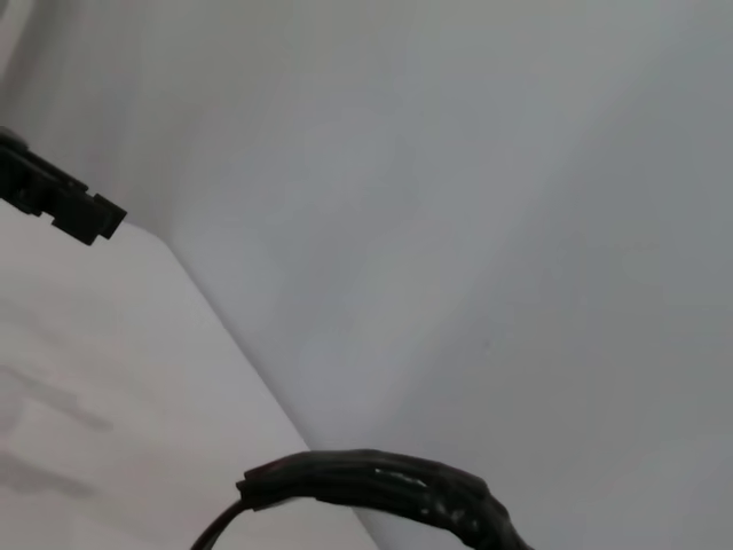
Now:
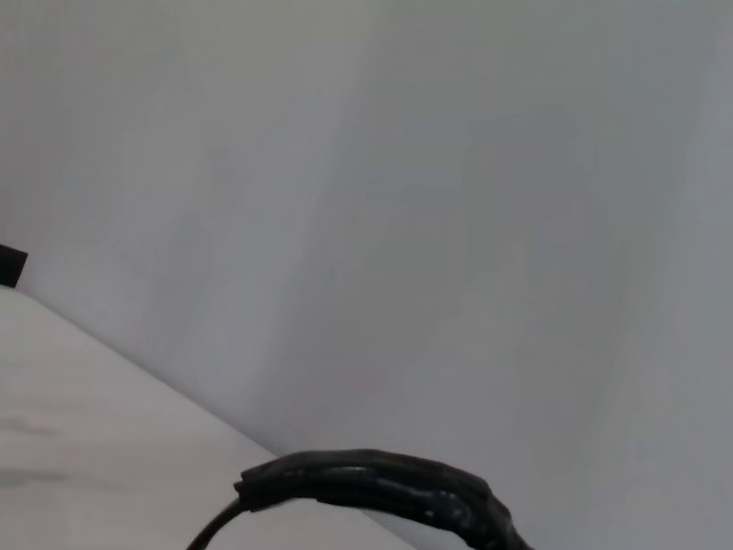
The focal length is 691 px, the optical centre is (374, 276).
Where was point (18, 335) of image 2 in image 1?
[142, 290]
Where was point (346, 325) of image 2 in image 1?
[489, 413]
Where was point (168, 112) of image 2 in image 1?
[361, 101]
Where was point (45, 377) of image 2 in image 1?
[152, 354]
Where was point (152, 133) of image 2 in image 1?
[337, 118]
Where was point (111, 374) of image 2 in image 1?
[219, 365]
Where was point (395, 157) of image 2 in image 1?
[615, 238]
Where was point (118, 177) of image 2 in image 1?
[288, 153]
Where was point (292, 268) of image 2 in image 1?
[445, 321]
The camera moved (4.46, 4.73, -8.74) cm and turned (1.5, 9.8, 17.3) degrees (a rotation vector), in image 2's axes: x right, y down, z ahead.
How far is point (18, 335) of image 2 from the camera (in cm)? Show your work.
In image 1: (142, 290)
Lens distortion: small
Without the rotation = (142, 290) rotated by (-1.5, -9.8, -17.3) degrees = (21, 402)
Disparity in y = 402 - 335 = 67 px
Pixels from centre = 402 - 276 = 126 px
Depth = (focal length * move down - pixels from centre * move ahead) / disparity = (691 * 4.73 - 126 * (-8.74)) / 67 = (3268.43 - (-1101.24)) / 67 = 4369.67 / 67 = 65.2 cm
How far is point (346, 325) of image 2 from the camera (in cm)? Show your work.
In image 1: (489, 413)
Lens distortion: small
Without the rotation = (489, 413) rotated by (-1.5, -9.8, -17.3) degrees = (409, 407)
Disparity in y = 407 - 325 = 82 px
Pixels from centre = 407 - 276 = 131 px
Depth = (focal length * move down - pixels from centre * move ahead) / disparity = (691 * 4.73 - 131 * (-8.74)) / 82 = (3268.43 - (-1144.94)) / 82 = 4413.37 / 82 = 53.8 cm
